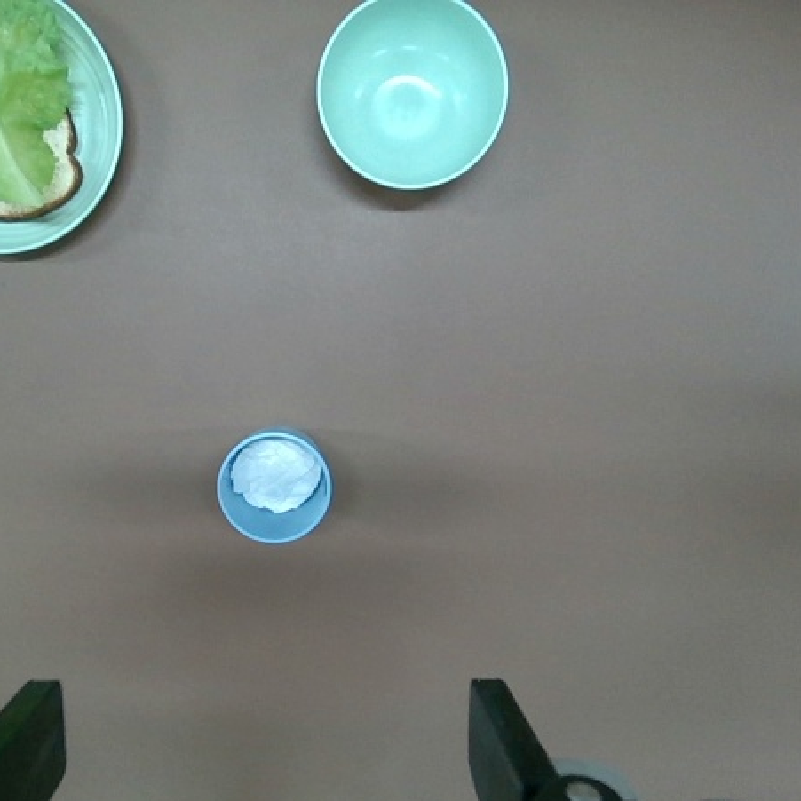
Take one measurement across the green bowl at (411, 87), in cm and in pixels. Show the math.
Actual size ≈ 13.5 cm
Edges: (317, 95), (507, 95)
Size in pixels = 507 - 317 = 190 px
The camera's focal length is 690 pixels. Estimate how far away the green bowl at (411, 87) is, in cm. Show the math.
Depth = focal length * actual size / size in pixels = 690 * 13.5 / 190 = 49.0 cm
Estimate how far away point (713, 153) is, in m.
0.538
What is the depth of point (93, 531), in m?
0.586
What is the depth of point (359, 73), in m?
0.509
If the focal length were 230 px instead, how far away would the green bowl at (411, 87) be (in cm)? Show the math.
Depth = focal length * actual size / size in pixels = 230 * 13.5 / 190 = 16.3 cm
